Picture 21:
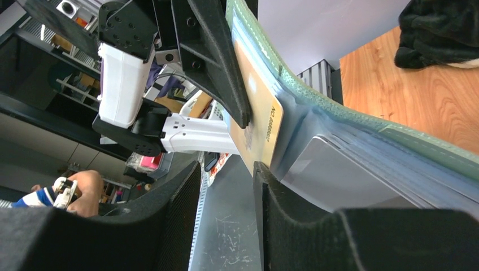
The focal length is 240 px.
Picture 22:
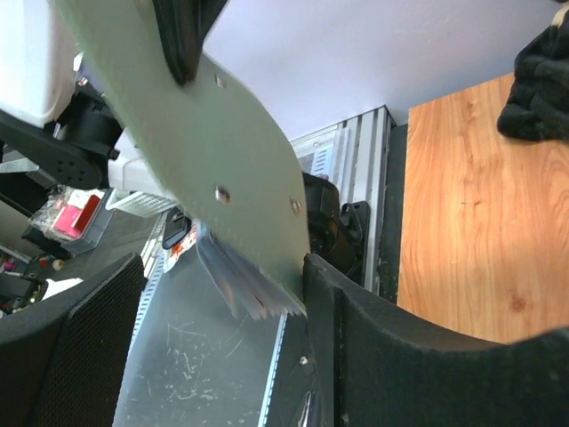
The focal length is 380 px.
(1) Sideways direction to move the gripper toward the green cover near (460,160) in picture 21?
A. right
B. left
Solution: A. right
